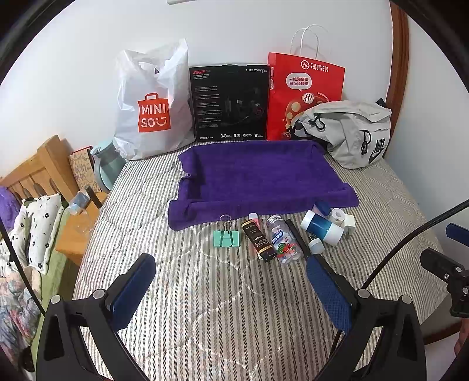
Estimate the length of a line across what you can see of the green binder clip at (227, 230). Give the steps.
True size ~ 3.5 cm
Opposite edges: (215, 230), (237, 230)
Size in the image = 237 - 215 = 22 px
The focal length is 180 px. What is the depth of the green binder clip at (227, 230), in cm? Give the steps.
Distance from the camera = focal length * true size / size in the image = 180 * 3.5 / 22 = 28.6 cm
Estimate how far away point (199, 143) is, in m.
0.524
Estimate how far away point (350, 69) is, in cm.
40.3
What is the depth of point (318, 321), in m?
0.195
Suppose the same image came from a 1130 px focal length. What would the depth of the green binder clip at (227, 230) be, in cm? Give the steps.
Distance from the camera = focal length * true size / size in the image = 1130 * 3.5 / 22 = 179.8 cm
